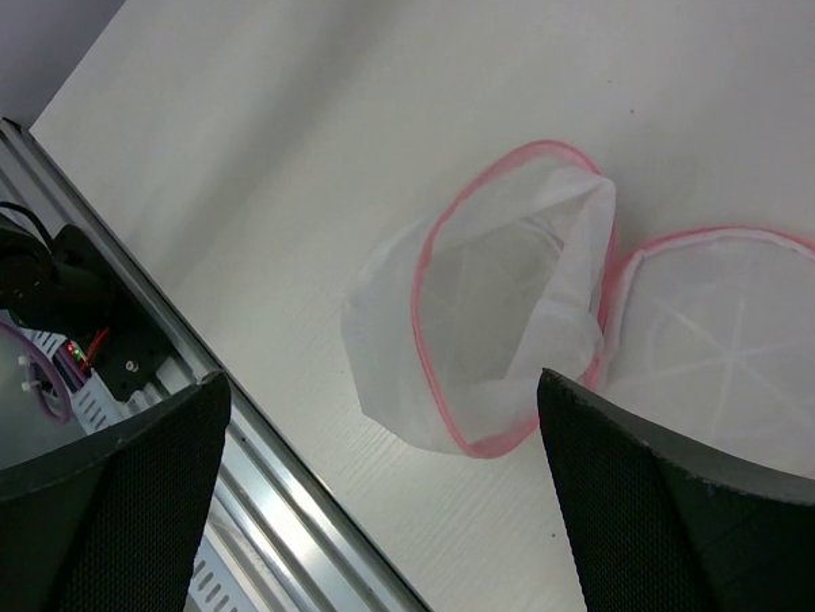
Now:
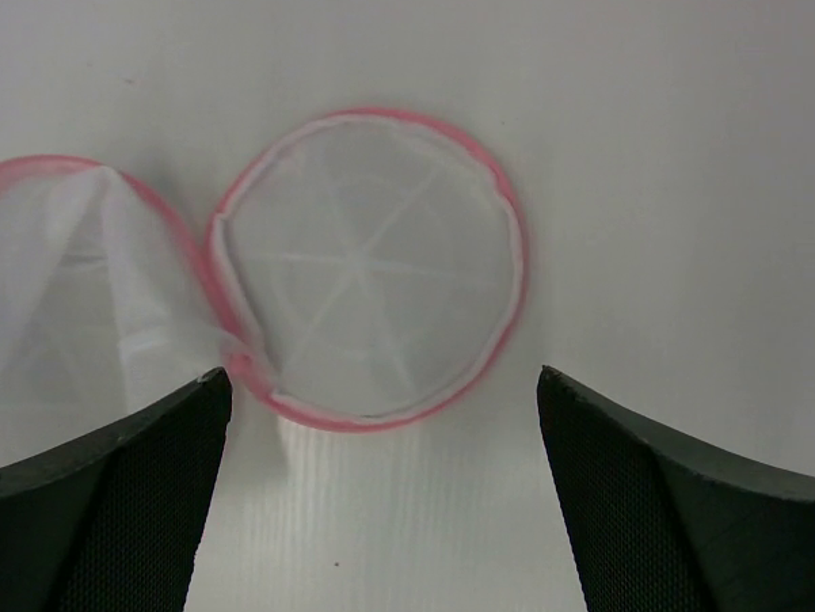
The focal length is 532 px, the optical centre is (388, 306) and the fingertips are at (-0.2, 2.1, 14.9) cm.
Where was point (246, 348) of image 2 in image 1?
[602, 353]
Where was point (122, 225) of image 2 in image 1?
[594, 226]
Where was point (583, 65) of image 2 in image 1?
out of view
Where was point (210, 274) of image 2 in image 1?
[609, 288]
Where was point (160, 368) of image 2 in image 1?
[550, 334]
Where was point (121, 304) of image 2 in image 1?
[557, 275]
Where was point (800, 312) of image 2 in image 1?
out of view
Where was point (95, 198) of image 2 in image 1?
[584, 194]
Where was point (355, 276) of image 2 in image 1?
[725, 365]
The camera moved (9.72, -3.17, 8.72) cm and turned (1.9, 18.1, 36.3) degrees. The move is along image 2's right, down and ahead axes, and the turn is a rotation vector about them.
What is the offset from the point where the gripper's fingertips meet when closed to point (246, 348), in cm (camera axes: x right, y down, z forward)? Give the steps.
Same point in image 1: (602, 353)
Lens distortion: small
Without the rotation = (602, 353) rotated by (-1.9, -18.1, -36.3) degrees = (426, 289)
Disparity in x = 426 - 246 = 180 px
Pixels from centre = 426 - 388 = 38 px
Depth = (focal length · move right - pixels from centre · move ahead) / disparity = (532 · 9.72 - 38 · 8.72) / 180 = (5171.04 - 331.36) / 180 = 4839.68 / 180 = 26.9 cm
Right of the camera = (x - centre x) · depth / focal length = (246 - 388) · 26.9 / 532 = -7.2 cm
Down from the camera = (y - centre y) · depth / focal length = (348 - 306) · 26.9 / 532 = 2.1 cm
Offset = (right, down, depth) - fingertips = (-7.2, 2.1, 26.9) - (-0.2, 2.1, 14.9) = (-7.0, 0.0, 12.0) cm
Between the fingers? no
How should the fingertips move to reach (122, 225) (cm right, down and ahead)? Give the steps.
Same point in image 1: (594, 226)
Lens distortion: small
Without the rotation = (594, 226) rotated by (-1.9, -18.1, -36.3) degrees = (351, 196)
Disparity in x = 351 - 122 = 229 px
Pixels from centre = 351 - 388 = -37 px
Depth = (focal length · move right - pixels from centre · move ahead) / disparity = (532 · 9.72 - (-37) · 8.72) / 229 = (5171.04 - (-322.64)) / 229 = 5493.68 / 229 = 24.0 cm
Right of the camera = (x - centre x) · depth / focal length = (122 - 388) · 24.0 / 532 = -12.0 cm
Down from the camera = (y - centre y) · depth / focal length = (225 - 306) · 24.0 / 532 = -3.7 cm
Offset = (right, down, depth) - fingertips = (-12.0, -3.7, 24.0) - (-0.2, 2.1, 14.9) = (-11.8, -5.8, 9.1) cm
Between the fingers? no
